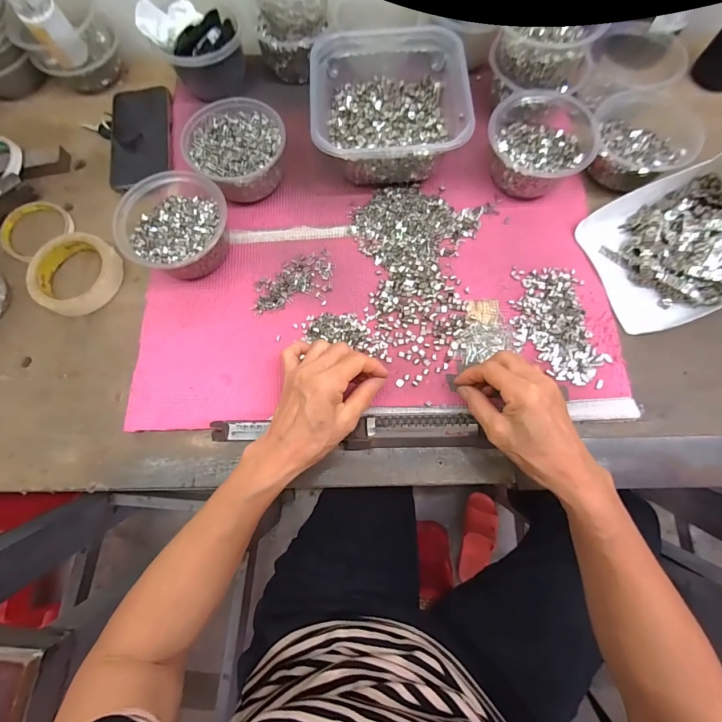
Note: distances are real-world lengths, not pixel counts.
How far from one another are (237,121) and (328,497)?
1.777ft

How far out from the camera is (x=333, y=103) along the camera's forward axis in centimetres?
45.1

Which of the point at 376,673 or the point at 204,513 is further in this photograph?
the point at 376,673

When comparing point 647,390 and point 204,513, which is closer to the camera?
point 204,513

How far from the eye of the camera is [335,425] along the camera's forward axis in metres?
0.313

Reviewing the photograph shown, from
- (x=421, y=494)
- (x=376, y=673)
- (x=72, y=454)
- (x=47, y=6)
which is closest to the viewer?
(x=376, y=673)

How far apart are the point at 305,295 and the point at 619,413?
354 millimetres

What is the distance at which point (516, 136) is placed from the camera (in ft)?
1.423

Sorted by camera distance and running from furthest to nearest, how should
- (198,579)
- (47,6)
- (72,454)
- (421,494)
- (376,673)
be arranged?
(421,494)
(47,6)
(72,454)
(376,673)
(198,579)

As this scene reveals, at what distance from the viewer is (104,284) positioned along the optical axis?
1.378 ft

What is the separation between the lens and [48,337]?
41.6 cm

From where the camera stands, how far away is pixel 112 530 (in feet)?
2.967

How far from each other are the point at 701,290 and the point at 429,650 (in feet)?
1.591

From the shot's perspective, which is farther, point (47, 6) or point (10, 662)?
point (47, 6)

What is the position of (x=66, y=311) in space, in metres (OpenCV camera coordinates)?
(-0.337, -0.057, 0.415)

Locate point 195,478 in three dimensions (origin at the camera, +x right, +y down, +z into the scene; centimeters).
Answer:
(-17.0, 12.1, 37.1)

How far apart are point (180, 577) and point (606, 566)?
336 millimetres

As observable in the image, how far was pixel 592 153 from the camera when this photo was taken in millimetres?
388

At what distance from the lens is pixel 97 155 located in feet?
1.587

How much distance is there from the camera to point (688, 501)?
73.2 cm

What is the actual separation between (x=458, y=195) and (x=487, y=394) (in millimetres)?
254

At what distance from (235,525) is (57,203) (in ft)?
1.552

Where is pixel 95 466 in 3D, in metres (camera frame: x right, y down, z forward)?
(-0.277, 0.110, 0.376)
